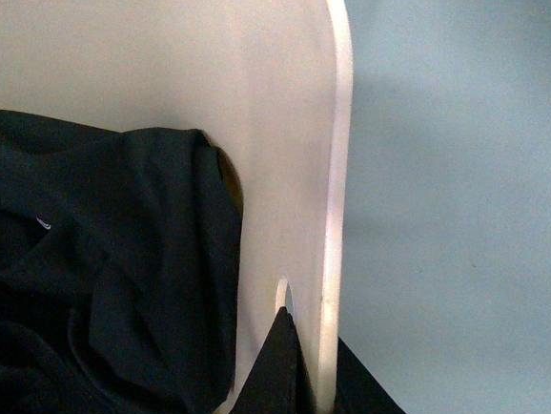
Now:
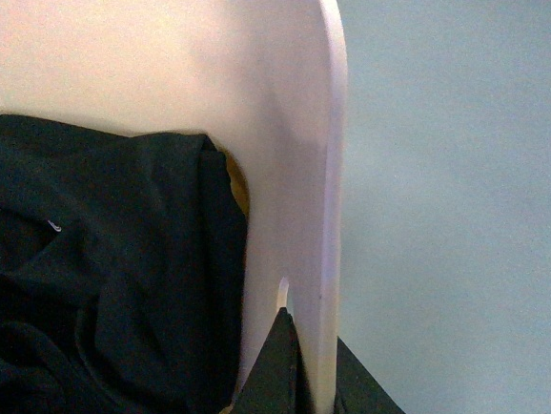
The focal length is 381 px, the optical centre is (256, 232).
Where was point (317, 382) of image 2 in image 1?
on the gripper
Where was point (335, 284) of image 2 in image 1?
moved
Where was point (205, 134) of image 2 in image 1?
moved
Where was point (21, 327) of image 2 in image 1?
moved
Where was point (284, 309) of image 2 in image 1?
on the gripper
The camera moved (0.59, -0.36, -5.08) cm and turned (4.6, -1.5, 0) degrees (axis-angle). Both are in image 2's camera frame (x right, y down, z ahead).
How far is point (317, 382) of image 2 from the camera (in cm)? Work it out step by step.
Match in image 1: it moves with the camera, so can't triangulate
Estimated depth ≈ 7.2 cm
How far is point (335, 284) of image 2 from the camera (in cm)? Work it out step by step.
Match in image 1: it moved, so can't triangulate
Estimated depth ≈ 7.2 cm
